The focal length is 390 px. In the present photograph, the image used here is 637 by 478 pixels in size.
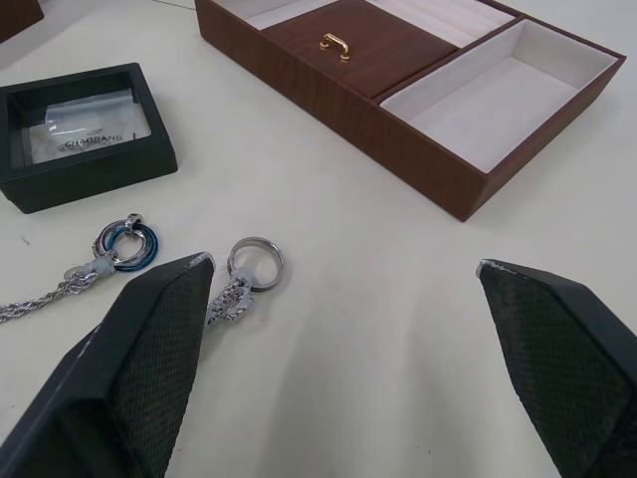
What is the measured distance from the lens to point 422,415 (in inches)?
4.91

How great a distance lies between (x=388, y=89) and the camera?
19.3 centimetres

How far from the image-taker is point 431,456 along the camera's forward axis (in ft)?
0.386

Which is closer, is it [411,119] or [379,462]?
[379,462]

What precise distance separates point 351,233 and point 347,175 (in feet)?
0.119

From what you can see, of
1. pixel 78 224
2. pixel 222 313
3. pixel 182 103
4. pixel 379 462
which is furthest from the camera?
pixel 182 103

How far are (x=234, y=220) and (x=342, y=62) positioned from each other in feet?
0.331

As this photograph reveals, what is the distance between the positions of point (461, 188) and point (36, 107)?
0.691 ft

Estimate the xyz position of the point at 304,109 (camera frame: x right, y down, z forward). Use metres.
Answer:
(-0.007, -0.074, 0.218)

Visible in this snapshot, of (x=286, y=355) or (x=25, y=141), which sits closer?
(x=286, y=355)

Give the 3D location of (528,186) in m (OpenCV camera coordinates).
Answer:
(0.105, -0.027, 0.192)

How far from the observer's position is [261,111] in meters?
0.216

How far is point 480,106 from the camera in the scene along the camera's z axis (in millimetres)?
231

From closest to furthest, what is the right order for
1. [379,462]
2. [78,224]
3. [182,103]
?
[379,462]
[78,224]
[182,103]

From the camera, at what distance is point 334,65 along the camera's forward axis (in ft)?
0.641

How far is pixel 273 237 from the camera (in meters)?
0.162

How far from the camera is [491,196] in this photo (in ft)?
0.608

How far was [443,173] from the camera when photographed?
0.170 metres

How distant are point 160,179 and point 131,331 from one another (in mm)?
131

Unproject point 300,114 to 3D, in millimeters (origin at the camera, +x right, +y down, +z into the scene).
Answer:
(-10, -71, 217)

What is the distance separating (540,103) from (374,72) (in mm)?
117
